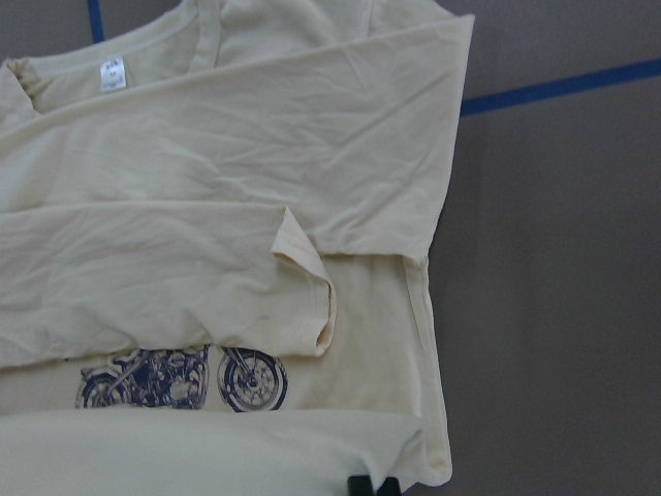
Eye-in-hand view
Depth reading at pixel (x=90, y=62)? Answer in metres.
0.366 meters
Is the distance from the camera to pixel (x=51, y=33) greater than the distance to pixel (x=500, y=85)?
yes
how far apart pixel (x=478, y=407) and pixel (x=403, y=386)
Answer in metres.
0.052 meters
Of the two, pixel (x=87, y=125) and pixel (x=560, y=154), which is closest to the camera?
pixel (x=560, y=154)
